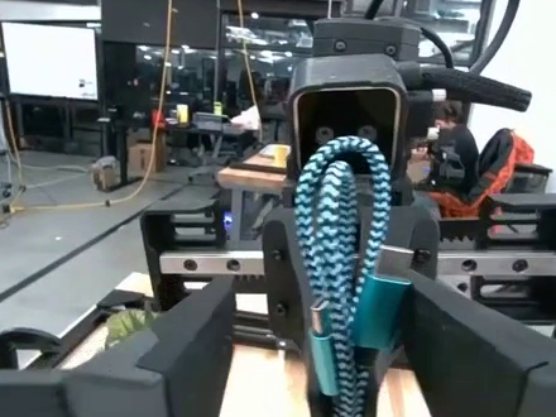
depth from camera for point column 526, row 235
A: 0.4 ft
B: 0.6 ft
B
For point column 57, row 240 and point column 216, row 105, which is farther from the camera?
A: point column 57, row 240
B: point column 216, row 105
B
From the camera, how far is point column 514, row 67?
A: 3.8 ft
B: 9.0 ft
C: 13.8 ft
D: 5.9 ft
C
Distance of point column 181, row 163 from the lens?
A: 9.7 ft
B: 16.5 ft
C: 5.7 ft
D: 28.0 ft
B
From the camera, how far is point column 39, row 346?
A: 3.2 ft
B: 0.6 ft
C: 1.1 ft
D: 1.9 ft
D
